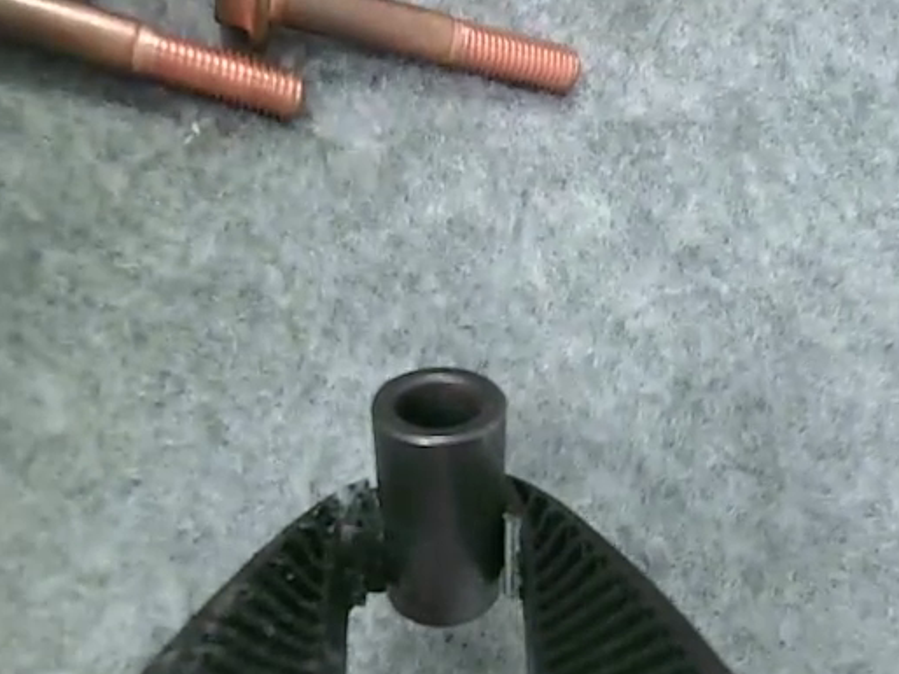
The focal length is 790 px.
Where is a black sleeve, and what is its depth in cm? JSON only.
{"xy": [439, 485], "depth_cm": 11.3}
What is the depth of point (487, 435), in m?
0.11
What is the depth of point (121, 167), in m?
0.15
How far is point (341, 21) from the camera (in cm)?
15.4
